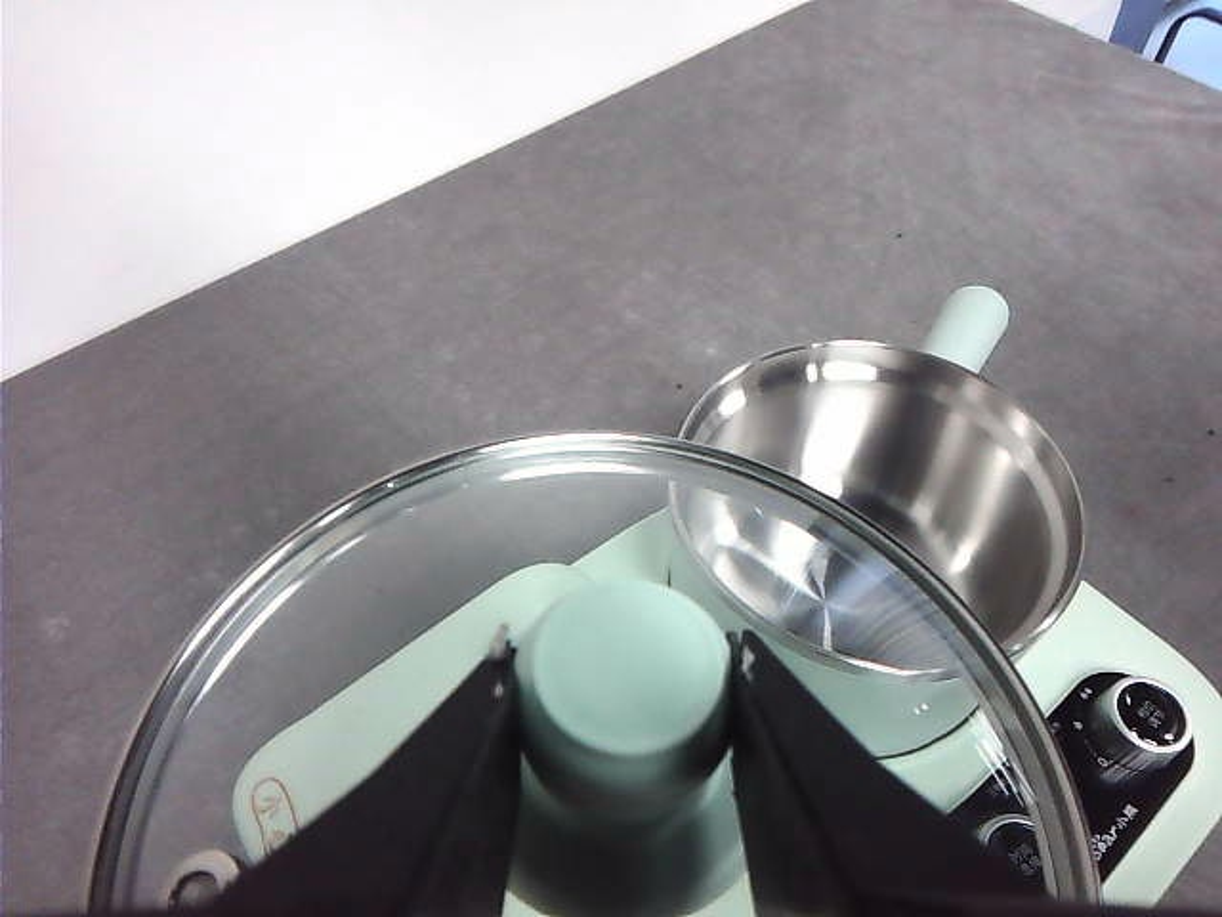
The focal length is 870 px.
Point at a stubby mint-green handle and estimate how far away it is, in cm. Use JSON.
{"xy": [974, 316], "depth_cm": 42.7}
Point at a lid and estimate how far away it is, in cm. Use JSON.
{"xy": [346, 635], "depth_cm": 16.4}
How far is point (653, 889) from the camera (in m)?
0.115
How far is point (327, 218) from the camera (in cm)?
65.2
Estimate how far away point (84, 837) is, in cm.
39.6
